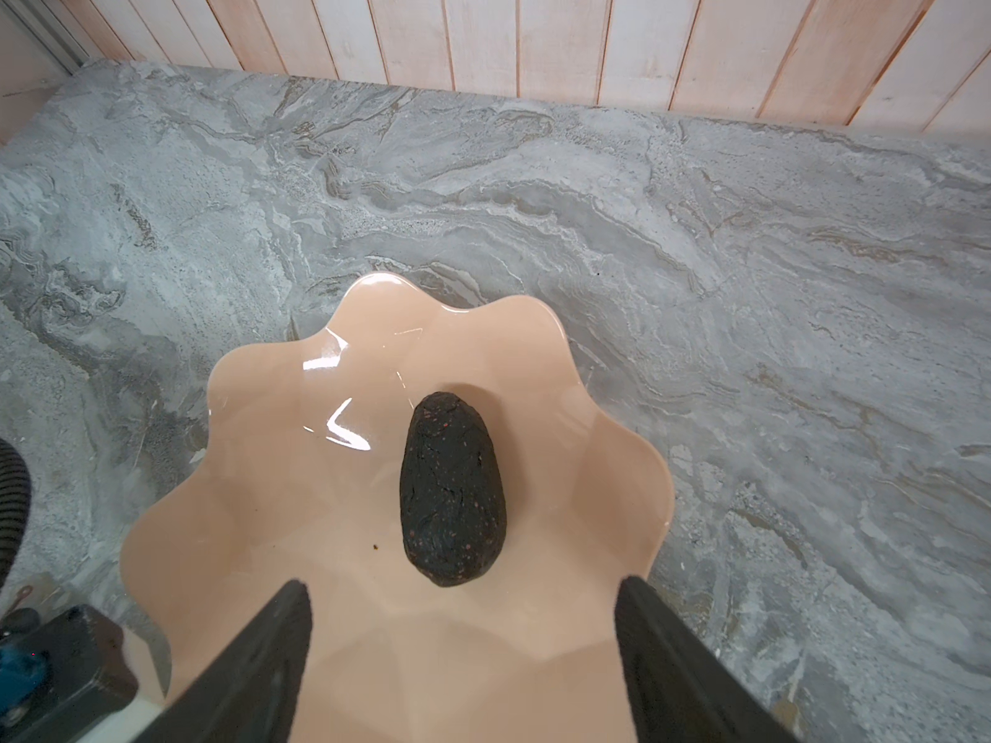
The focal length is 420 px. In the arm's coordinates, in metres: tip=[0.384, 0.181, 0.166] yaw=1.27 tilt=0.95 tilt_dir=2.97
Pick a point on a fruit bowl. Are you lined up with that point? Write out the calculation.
Fruit bowl: at (490, 659)
Where the gripper would land if lowered straight down: (502, 594)
Offset right in the image ~ -0.007 m
Offset up in the image ~ -0.026 m
Image right, in the arm's axes = (cos(yaw), sin(yaw)) = (cos(1.27), sin(1.27)) = (0.296, 0.955)
Image up, in the arm's axes = (-sin(yaw), cos(yaw)) = (-0.955, 0.296)
Move = offset right * image right + offset up * image up = -0.007 * (0.296, 0.955) + (-0.026) * (-0.955, 0.296) = (0.023, -0.014) m
New position = tip + move = (0.384, 0.181) + (0.023, -0.014) = (0.407, 0.167) m
Distance to move = sqrt(0.023**2 + (-0.014)**2) = 0.027 m
Lined up (within 0.02 m)? 0.027 >= 0.02, so no
